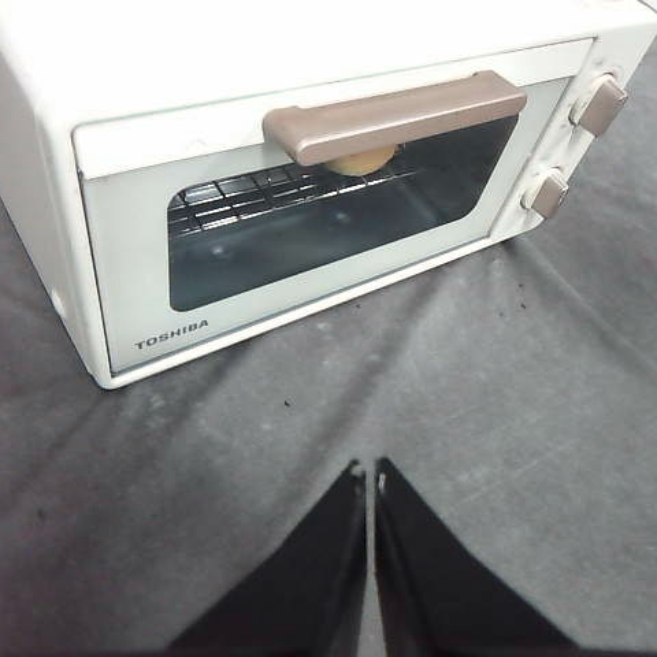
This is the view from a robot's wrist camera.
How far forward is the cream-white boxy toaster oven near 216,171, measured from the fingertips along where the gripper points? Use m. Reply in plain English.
Projected onto the approach axis, the distance from the fingertips to the cream-white boxy toaster oven near 216,171 comes to 0.166 metres.
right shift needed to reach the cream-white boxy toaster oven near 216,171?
No.
